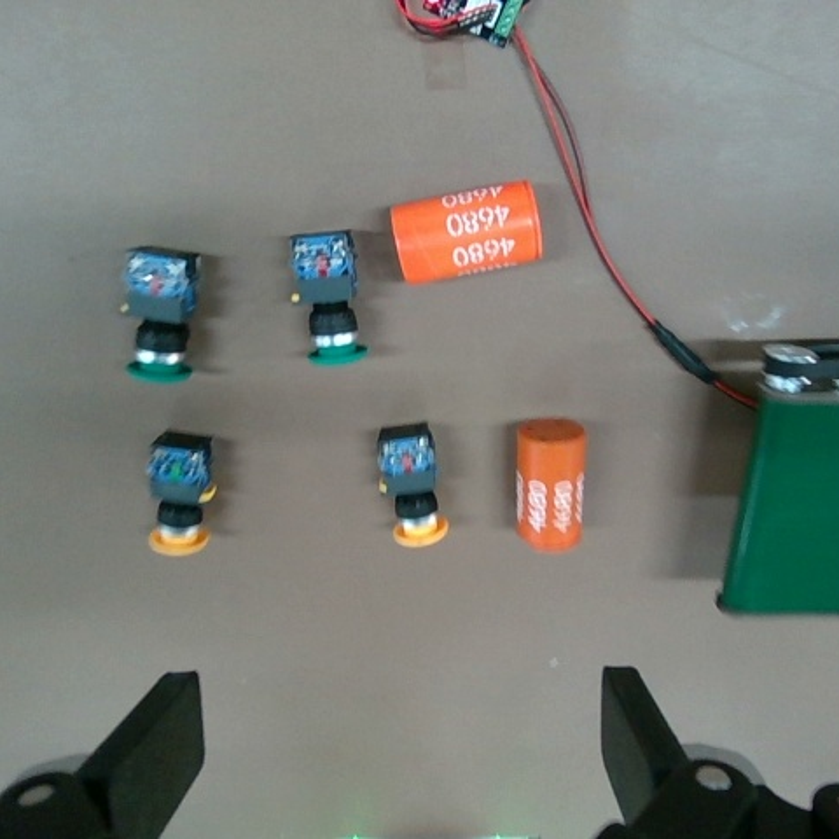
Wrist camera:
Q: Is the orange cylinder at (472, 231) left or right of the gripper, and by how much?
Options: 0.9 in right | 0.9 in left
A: 0.9 in right
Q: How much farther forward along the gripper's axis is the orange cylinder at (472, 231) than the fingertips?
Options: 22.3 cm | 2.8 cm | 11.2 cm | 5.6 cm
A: 22.3 cm
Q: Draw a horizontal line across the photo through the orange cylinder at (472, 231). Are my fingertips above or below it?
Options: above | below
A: below
